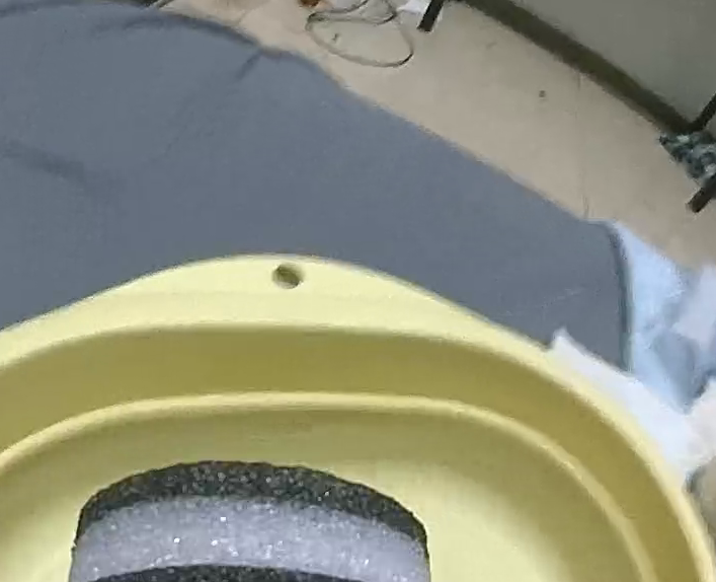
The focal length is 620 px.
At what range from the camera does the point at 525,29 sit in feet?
5.697

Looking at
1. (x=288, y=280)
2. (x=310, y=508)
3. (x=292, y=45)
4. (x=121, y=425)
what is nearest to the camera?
(x=310, y=508)

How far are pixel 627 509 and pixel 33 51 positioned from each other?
267 mm

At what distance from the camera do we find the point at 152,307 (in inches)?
5.43

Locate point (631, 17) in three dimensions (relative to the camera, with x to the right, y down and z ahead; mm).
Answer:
(824, -839, 1603)

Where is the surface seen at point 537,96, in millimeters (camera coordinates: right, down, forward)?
(456, -498, 1480)

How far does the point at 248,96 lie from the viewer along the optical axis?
24.2 cm

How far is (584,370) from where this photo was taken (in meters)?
0.216

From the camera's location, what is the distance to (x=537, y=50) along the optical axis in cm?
168.4

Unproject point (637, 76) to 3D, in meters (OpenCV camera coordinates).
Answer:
(0.872, -0.695, 1.724)

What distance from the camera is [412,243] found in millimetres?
225

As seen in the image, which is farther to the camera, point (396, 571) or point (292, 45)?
point (292, 45)

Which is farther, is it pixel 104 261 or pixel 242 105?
pixel 242 105

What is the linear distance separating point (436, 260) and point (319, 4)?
1323 millimetres

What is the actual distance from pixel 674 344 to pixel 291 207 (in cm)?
15.5

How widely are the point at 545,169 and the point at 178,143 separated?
1177 mm

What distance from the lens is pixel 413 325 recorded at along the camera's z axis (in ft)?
0.518

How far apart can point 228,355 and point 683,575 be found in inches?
5.55

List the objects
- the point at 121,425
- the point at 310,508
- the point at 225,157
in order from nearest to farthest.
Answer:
1. the point at 310,508
2. the point at 121,425
3. the point at 225,157

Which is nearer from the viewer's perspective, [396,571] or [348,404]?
[396,571]

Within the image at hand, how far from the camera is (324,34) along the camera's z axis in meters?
1.288

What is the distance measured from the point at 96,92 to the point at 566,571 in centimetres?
22.7

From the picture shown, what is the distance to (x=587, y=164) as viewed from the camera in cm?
137.6
